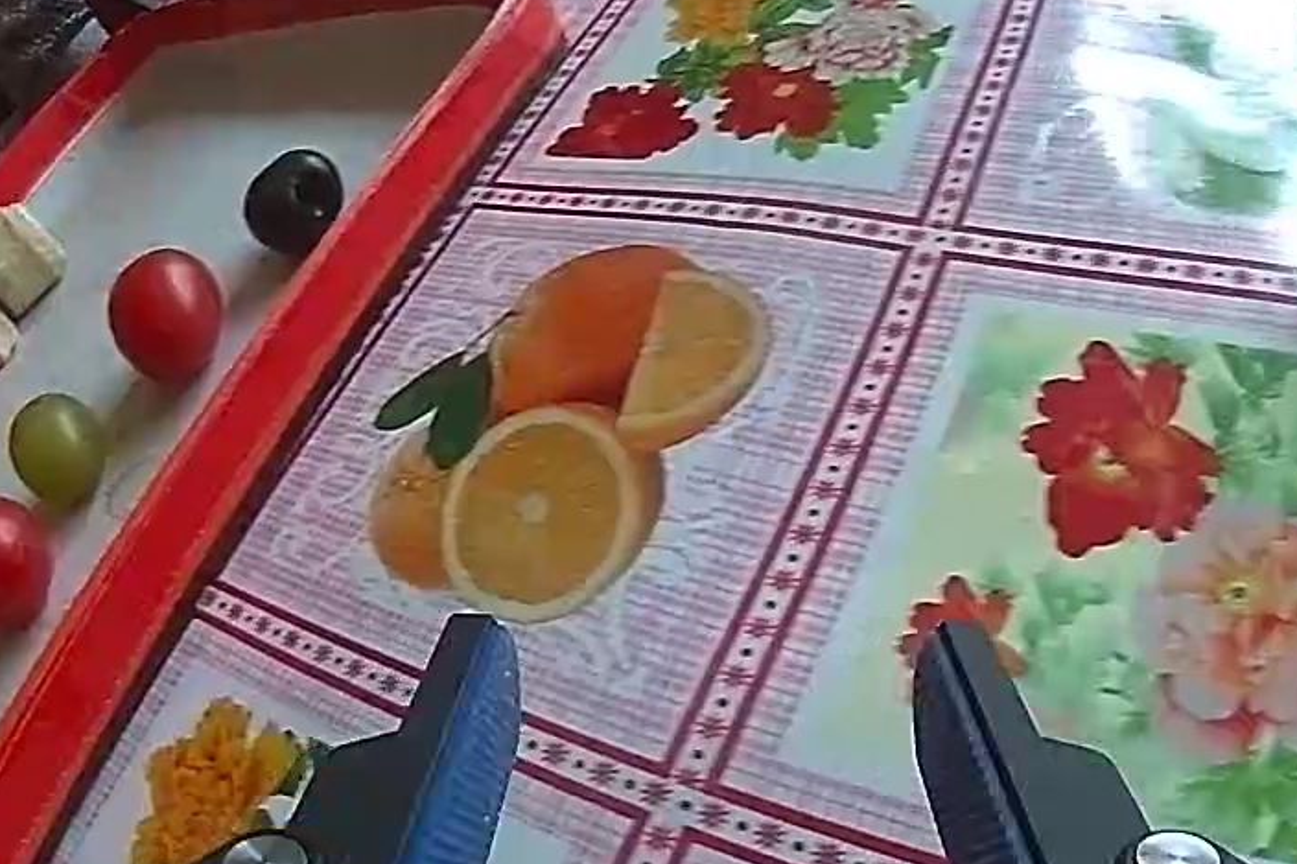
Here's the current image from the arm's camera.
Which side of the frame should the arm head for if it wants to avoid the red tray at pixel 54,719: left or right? Right.
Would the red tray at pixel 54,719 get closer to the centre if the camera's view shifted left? Yes.
